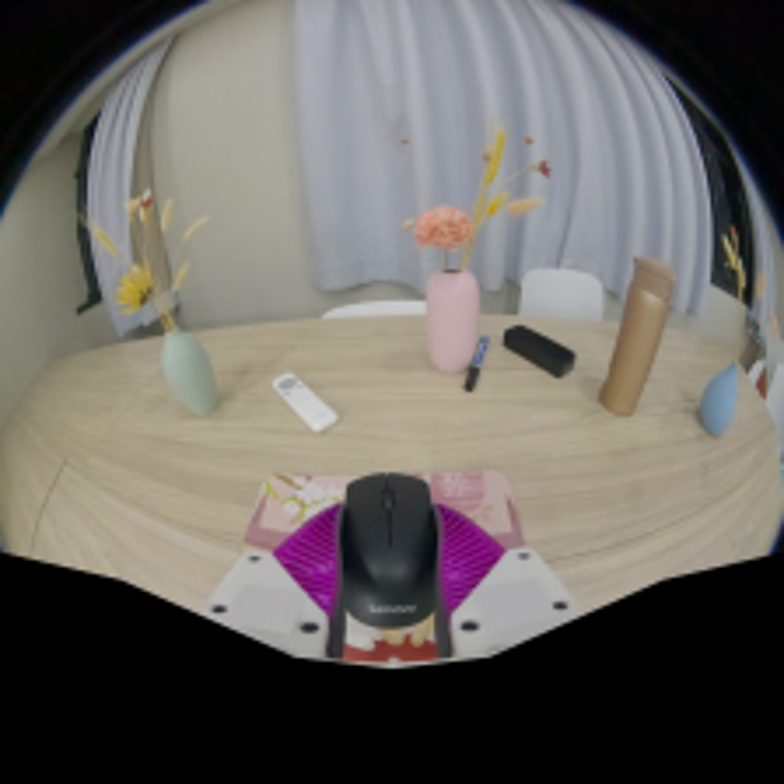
The pink vase at (453, 299) has a width of 6.5 cm.
The actual distance between the brown bottle at (628, 372) and the small dark mouse at (386, 533) is close to 36.5 cm.
Looking at the pink vase at (453, 299) and the small dark mouse, the camera sits closer to the small dark mouse.
